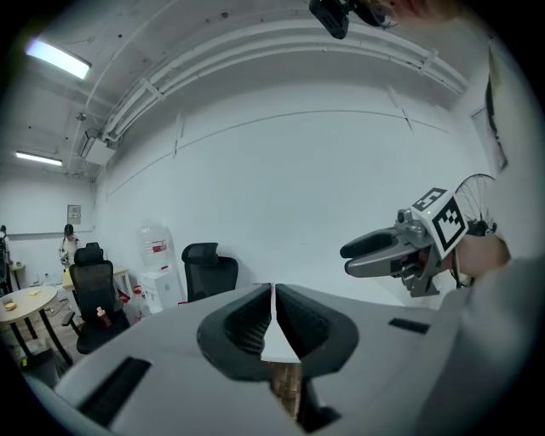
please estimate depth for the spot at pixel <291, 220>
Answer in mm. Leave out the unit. 947
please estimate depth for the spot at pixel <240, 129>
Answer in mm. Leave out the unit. 1027
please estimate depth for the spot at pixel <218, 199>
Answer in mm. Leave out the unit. 1053
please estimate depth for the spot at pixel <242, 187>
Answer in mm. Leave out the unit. 1014
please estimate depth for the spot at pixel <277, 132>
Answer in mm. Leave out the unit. 968
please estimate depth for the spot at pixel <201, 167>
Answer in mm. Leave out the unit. 1092
